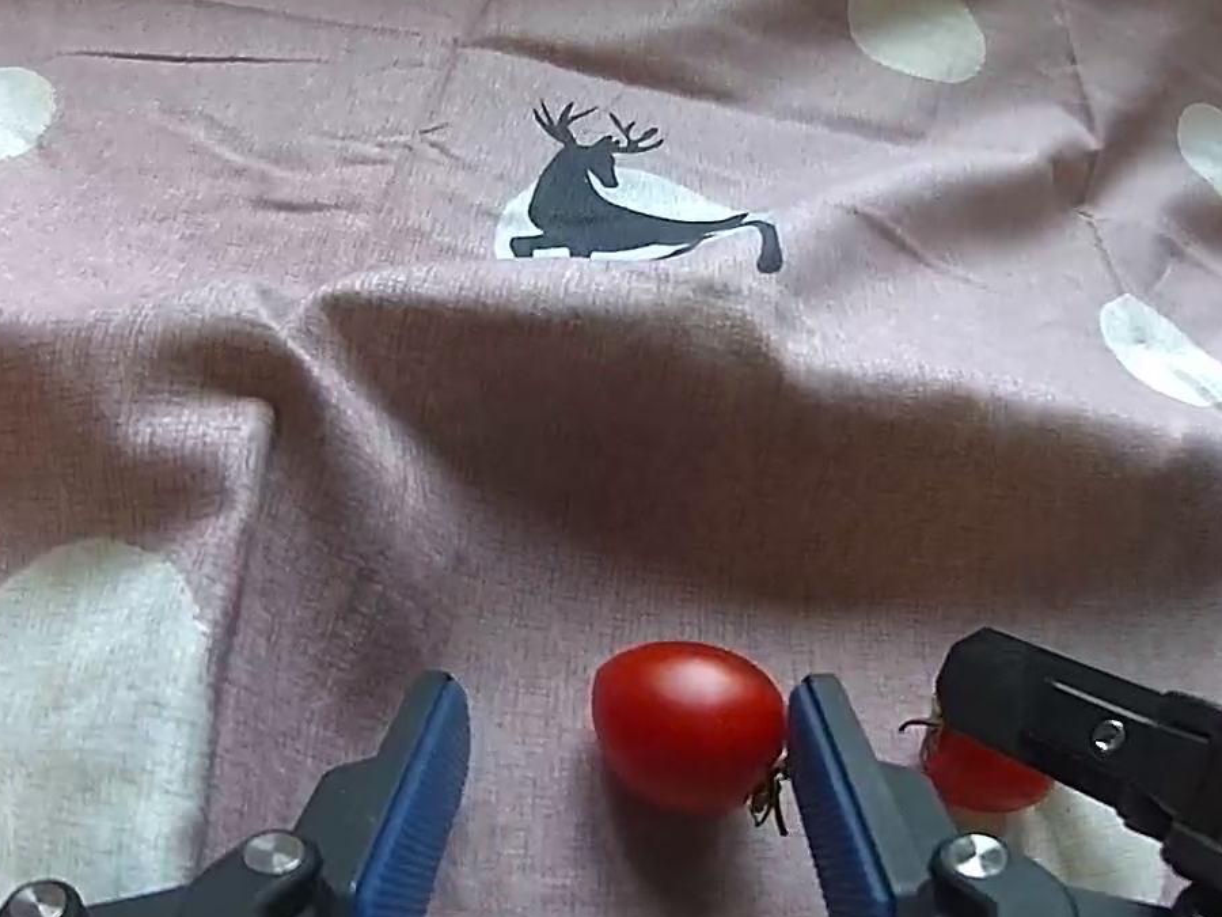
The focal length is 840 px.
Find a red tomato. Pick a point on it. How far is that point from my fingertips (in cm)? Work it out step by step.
Where the fingertips would meet: pixel (639, 704), depth ≈ 13.1 cm
Red tomato: pixel (687, 723), depth ≈ 11.6 cm
Ahead = object depth - fingertip depth = 11.6 - 13.1 = -1.5 cm
Right of the fingertips ≈ 0.7 cm
Down from the fingertips ≈ -0.1 cm
Total distance = sqrt(ahead^2 + right^2 + down^2) = sqrt((-1.5)^2 + 0.7^2 + (-0.1)^2) = 1.7 cm
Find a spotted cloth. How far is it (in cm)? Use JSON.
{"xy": [498, 140], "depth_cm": 20.7}
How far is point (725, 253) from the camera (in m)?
0.157
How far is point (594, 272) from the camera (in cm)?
14.4
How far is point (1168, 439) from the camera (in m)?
0.172
